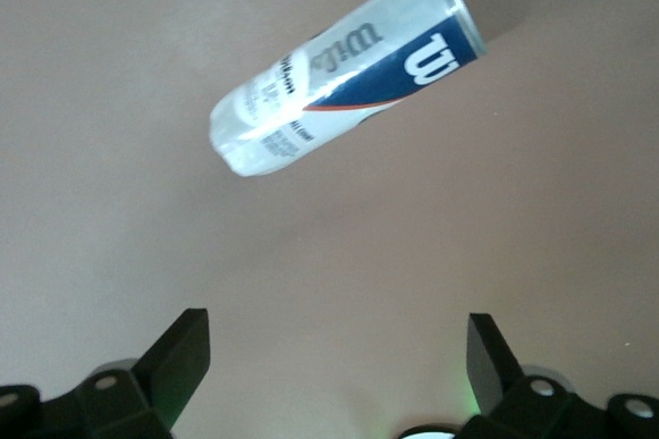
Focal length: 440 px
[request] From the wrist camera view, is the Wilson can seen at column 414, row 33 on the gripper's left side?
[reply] no
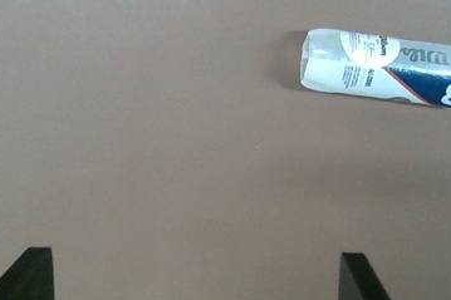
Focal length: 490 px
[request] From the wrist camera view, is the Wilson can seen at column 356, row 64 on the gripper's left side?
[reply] no
